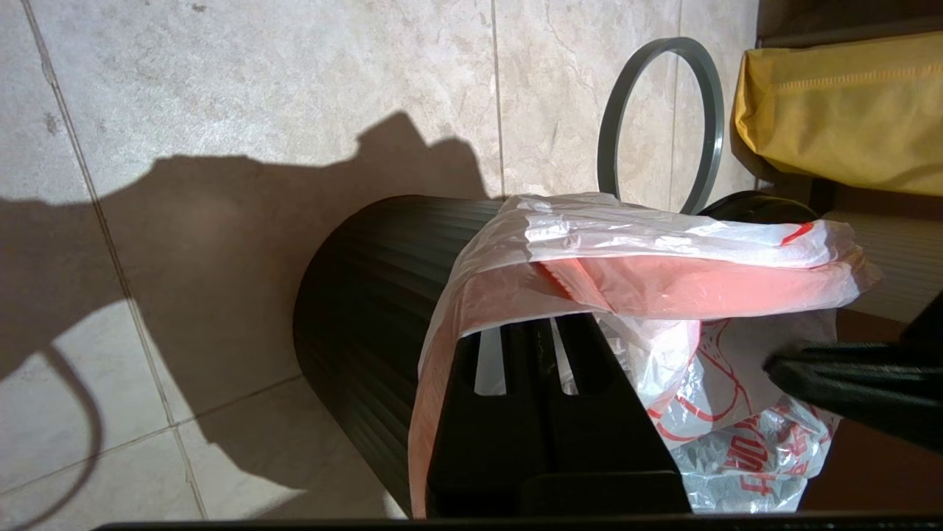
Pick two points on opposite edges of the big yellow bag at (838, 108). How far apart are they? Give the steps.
True size ≈ 17.7 cm
Opposite edges: (838, 45), (838, 181)
Size in the image = 181 - 45 = 136 px
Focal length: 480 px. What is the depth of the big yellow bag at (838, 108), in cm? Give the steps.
Depth = focal length × true size / size in the image = 480 × 17.7 / 136 = 62.5 cm
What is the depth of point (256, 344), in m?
0.344
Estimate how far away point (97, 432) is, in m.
0.297
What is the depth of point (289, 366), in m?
0.362
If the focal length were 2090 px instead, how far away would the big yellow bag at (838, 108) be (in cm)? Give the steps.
Depth = focal length × true size / size in the image = 2090 × 17.7 / 136 = 272.0 cm
